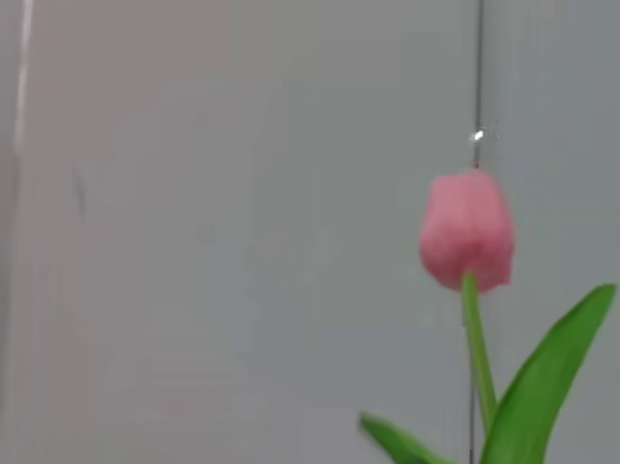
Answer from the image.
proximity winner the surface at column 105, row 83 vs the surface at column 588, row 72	The surface at column 105, row 83.
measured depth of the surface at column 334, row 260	64.7 cm.
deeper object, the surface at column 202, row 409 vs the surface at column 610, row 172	The surface at column 610, row 172.
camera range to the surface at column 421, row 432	67.0 cm.
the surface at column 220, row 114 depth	61.7 cm.
